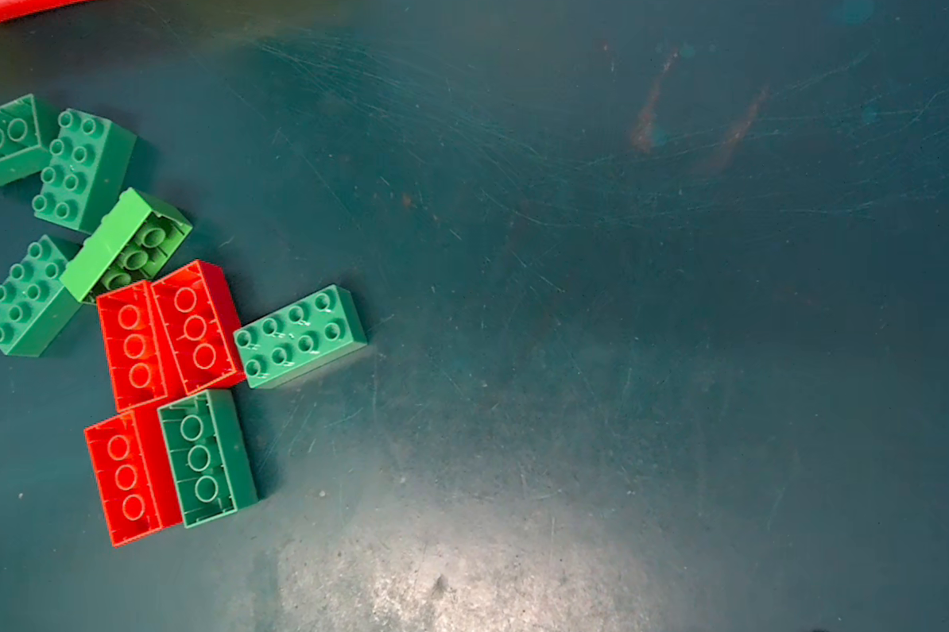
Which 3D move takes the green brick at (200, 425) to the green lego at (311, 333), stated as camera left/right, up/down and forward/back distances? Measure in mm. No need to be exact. Right: 67 millimeters, up: 48 millimeters and back: 12 millimeters
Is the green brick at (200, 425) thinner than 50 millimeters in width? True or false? True
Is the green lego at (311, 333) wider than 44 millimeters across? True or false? False
